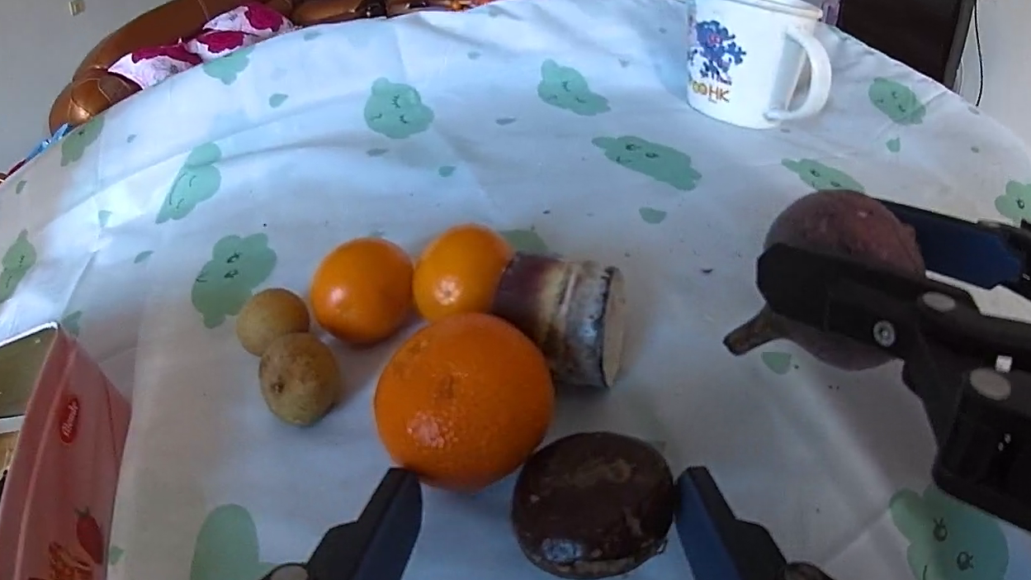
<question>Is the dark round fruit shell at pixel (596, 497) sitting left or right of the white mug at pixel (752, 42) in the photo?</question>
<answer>Left</answer>
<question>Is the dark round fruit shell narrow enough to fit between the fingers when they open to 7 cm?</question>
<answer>Yes</answer>
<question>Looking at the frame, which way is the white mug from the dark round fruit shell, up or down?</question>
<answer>Up</answer>
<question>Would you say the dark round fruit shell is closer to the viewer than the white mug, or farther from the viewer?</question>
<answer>Closer</answer>
